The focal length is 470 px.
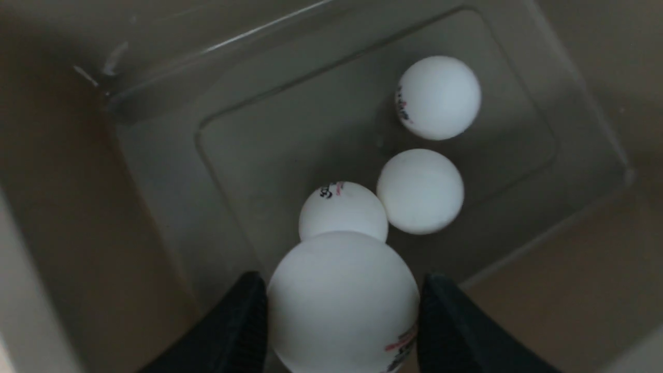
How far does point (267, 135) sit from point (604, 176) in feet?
0.636

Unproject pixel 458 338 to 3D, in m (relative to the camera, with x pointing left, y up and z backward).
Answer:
(-0.022, -0.026, -0.085)

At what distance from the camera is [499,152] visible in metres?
0.262

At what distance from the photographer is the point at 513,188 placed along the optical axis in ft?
0.851

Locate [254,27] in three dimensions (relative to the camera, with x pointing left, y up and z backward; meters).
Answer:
(0.042, 0.088, -0.249)

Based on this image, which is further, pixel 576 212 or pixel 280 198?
pixel 576 212

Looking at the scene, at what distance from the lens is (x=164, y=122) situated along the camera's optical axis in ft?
0.761

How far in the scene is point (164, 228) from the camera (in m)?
0.223

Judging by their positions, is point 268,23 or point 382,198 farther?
point 268,23

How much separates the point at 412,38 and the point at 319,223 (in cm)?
13.2

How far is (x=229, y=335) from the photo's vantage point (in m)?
0.085

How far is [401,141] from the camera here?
0.830 feet

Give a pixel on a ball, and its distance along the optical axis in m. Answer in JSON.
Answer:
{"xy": [342, 300], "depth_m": 0.107}

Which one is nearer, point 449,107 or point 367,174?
point 449,107

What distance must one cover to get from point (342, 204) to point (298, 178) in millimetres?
46

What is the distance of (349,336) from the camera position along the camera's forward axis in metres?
0.104

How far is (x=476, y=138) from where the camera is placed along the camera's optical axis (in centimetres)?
26.2

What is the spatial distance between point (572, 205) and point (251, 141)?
18.1 centimetres
